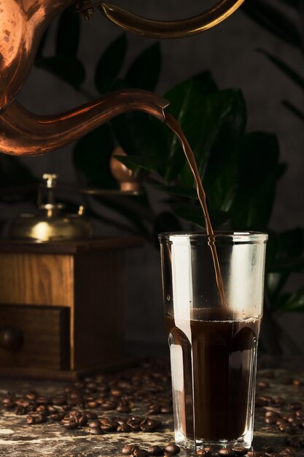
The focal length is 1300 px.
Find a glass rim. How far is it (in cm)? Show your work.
Location: (216, 236)
Opposite edges: (158, 235), (267, 236)
Apparent size = √((267 - 158)² + (236 - 235)²) = 109 px
True size ≈ 7.7 cm
Distance = focal length × true size / apparent size = 1300 × 7.7 / 109 = 91.8 cm
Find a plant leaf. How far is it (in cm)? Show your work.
Location: (187, 117)
Opposite edges: (170, 179), (197, 74)
Apparent size = √((197 - 170)² + (179 - 74)²) = 108 px
True size ≈ 9.9 cm
Distance = focal length × true size / apparent size = 1300 × 9.9 / 108 = 119.2 cm
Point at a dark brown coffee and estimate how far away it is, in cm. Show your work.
Location: (212, 374)
Opposite edges: (209, 309), (213, 439)
Apparent size = √((213 - 209)² + (439 - 309)²) = 130 px
True size ≈ 9.3 cm
Distance = focal length × true size / apparent size = 1300 × 9.3 / 130 = 93.0 cm
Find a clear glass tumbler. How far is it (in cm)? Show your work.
Location: (213, 333)
Opposite edges: (213, 236), (213, 445)
Apparent size = 445 - 236 = 209 px
True size ≈ 14.8 cm
Distance = focal length × true size / apparent size = 1300 × 14.8 / 209 = 92.1 cm
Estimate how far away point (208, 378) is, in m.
0.92
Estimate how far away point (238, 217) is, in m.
1.29
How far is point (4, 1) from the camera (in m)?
0.89
